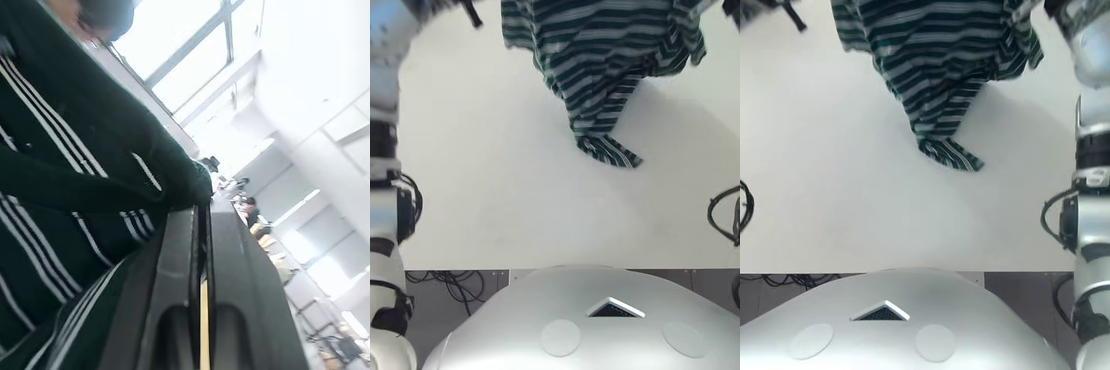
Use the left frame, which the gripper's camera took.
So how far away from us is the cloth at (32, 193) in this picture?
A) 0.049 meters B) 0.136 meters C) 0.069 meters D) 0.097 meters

D

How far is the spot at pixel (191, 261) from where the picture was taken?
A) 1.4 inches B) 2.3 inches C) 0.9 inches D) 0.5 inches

B

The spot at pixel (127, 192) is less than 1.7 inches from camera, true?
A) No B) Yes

A

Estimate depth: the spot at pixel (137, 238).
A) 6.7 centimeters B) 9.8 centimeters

B

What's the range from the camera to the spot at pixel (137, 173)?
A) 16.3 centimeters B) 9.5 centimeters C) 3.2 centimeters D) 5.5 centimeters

B

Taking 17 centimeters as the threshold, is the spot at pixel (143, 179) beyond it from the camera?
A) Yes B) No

B

